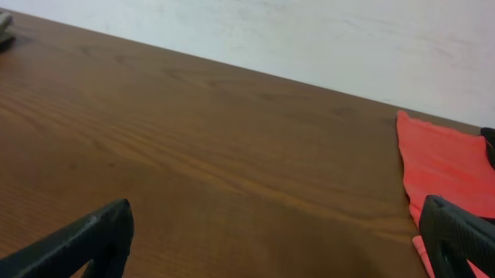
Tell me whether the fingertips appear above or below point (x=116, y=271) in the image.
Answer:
In the image, the fingertips are above point (x=116, y=271).
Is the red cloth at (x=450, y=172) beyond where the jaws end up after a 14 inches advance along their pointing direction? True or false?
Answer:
False.
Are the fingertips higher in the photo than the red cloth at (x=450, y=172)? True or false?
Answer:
False.
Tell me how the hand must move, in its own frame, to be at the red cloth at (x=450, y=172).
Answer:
In the end effector's own frame, reaching the red cloth at (x=450, y=172) takes a move of 0.246 metres to the right, 0.173 metres down and 0.267 metres forward.
